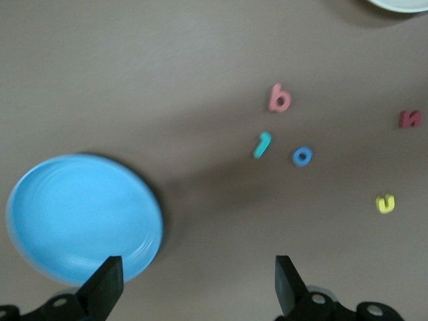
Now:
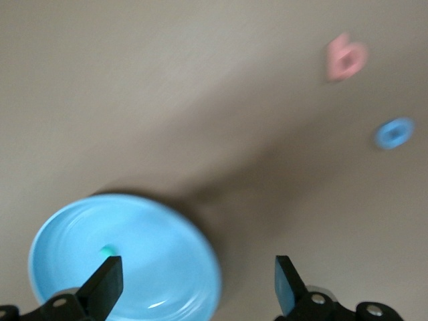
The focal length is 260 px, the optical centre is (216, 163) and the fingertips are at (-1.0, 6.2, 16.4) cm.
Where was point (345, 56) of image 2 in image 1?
[279, 98]
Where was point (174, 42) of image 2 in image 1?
[166, 57]
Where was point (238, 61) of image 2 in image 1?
[210, 82]
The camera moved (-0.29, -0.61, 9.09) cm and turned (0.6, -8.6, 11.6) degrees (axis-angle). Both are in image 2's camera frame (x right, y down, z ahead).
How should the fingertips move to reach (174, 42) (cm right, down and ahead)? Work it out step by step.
Match in image 1: (166, 57)
Lens distortion: small
With the camera's turn undone = (166, 57) rotated by (-0.6, 8.6, -11.6) degrees = (186, 71)
Shift in y = 71 − 42 = 29 px
Pixels from centre = 71 − 163 = -92 px
Depth = (focal length × move down − pixels from centre × move ahead) ÷ shift = (260 × (-0.61) − (-92) × 9.09) ÷ 29 = (-158.6 − (-836.28)) ÷ 29 = 677.68 ÷ 29 = 23.4 cm
Right of the camera = (x − centre x) × depth ÷ focal length = (174 − 216) × 23.4 ÷ 260 = -3.8 cm
Down from the camera = (y − centre y) × depth ÷ focal length = (42 − 163) × 23.4 ÷ 260 = -10.9 cm
Offset = (right, down, depth) − fingertips = (-3.8, -10.9, 23.4) − (-1.0, 6.2, 16.4) = (-2.8, -17.1, 7.0) cm
Between the fingers? no
